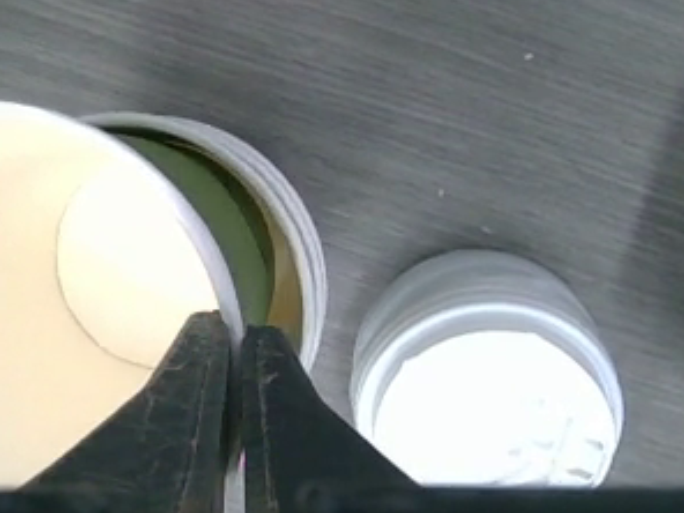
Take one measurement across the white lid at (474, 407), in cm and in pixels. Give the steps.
True span ≈ 7.8 cm
Edge pixels: (373, 405), (613, 410)
Span in the image = √((613 - 373)² + (410 - 405)²) = 240 px
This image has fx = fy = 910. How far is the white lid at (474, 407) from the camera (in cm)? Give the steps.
Distance from the camera = focal length × true span / span in the image = 910 × 7.8 / 240 = 29.6 cm
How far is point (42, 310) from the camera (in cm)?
22.0
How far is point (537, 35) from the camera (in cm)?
32.4
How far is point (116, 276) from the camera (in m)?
0.225
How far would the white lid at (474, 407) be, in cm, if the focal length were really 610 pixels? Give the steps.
Distance from the camera = focal length × true span / span in the image = 610 × 7.8 / 240 = 19.8 cm
